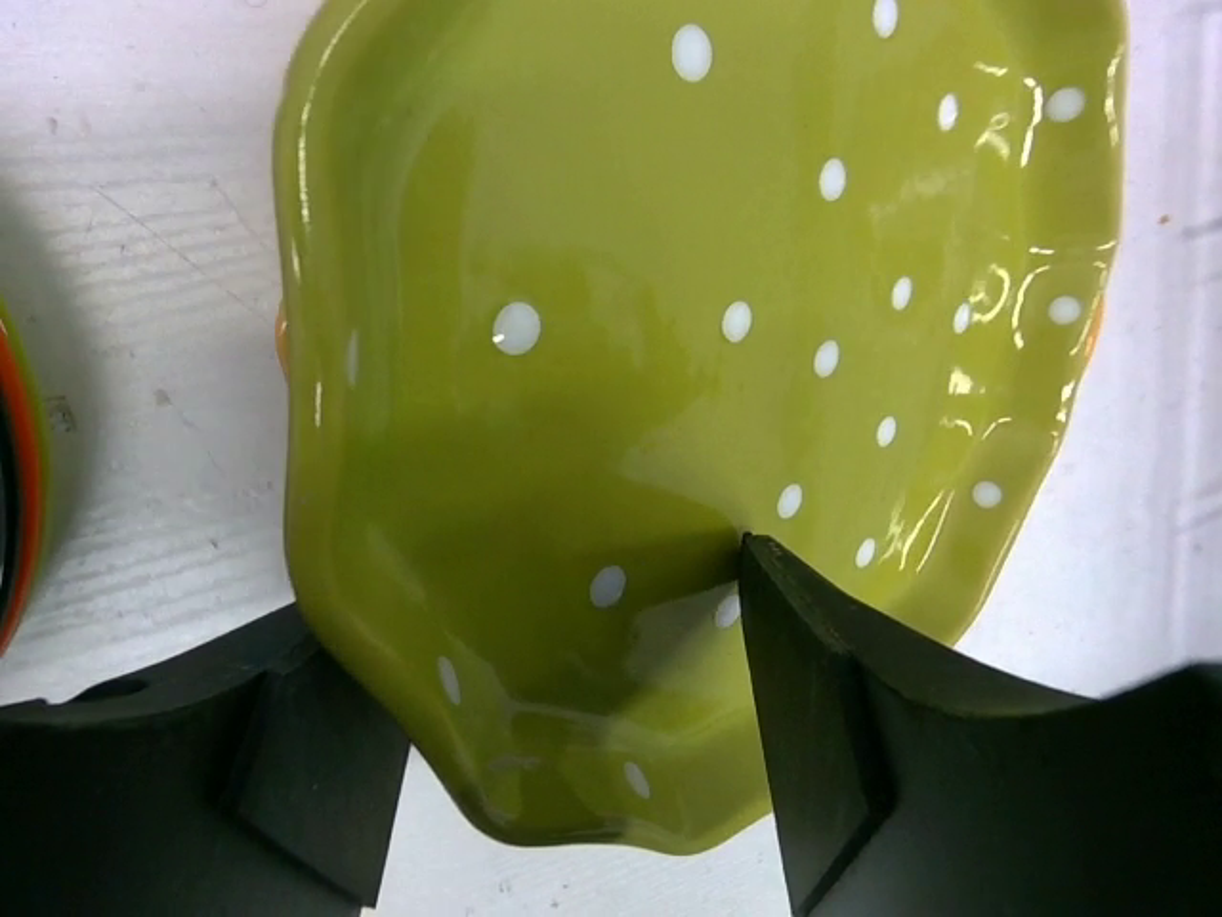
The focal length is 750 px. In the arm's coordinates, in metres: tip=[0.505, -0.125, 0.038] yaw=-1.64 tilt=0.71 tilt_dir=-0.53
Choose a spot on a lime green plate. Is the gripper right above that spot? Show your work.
Lime green plate: at (663, 277)
Spot straight below the gripper: (586, 550)
Offset right in the image ≈ 0.013 m
Offset up in the image ≈ 0.053 m
Image right, in the arm's axes = (cos(yaw), sin(yaw)) = (cos(-1.64), sin(-1.64)) = (-0.069, -0.998)
Image up, in the arm's axes = (-sin(yaw), cos(yaw)) = (0.998, -0.069)
Move = offset right × image right + offset up × image up = 0.013 × (-0.069, -0.998) + 0.053 × (0.998, -0.069) = (0.052, -0.017) m
Goal = tip + move = (0.505, -0.125) + (0.052, -0.017) = (0.557, -0.142) m
Distance to move = √(0.052² + (-0.017)²) = 0.055 m
Lined up (within 0.02 m)? 0.055 ≥ 0.02, so no
